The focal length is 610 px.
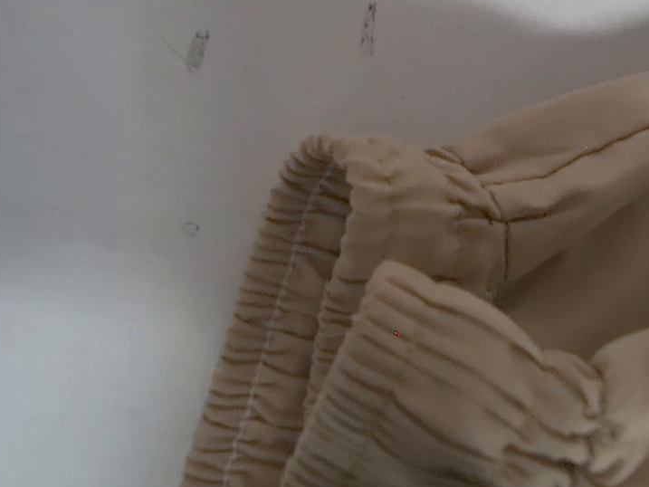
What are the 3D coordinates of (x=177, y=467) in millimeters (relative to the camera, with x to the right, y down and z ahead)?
(-32, 47, 151)

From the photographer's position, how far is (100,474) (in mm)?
149

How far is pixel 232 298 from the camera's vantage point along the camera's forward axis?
14.8 cm

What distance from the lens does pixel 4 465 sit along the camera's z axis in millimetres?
146

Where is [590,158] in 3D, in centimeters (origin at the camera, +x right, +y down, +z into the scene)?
(6.3, -1.9, 13.5)

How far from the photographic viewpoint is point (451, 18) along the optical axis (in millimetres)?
146

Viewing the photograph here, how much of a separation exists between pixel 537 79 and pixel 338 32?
0.05 m

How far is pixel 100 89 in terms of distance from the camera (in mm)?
140

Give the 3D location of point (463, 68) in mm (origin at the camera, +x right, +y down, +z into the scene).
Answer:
(36, -42, 148)

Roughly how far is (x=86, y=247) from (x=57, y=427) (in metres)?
0.04

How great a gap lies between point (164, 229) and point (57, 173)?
0.081 ft

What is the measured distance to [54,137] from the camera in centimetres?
14.0

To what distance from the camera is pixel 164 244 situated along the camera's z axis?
0.475 feet

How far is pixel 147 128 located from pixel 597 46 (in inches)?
4.52

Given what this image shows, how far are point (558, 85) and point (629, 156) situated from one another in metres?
0.03

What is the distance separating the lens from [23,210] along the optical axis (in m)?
0.14

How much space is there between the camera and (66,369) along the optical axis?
0.14 metres
